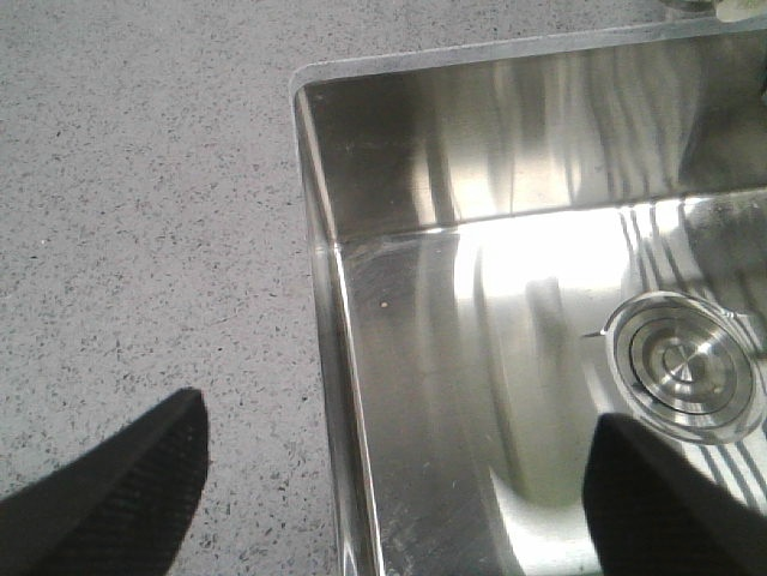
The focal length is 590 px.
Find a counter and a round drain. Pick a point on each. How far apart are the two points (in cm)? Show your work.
Counter: pixel (143, 216), depth ≈ 32.3 cm
Round drain: pixel (684, 366), depth ≈ 48.1 cm
Difference in the image plane ≈ 39.8 cm
Depth difference = 48.1 − 32.3 = 15.8 cm
Straight-line distance = √(difference in the image plane² + depth difference²) = √(39.8² + 15.8²) = 42.8 cm
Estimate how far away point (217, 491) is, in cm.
25.2
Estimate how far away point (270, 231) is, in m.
0.317
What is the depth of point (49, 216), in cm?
32.4
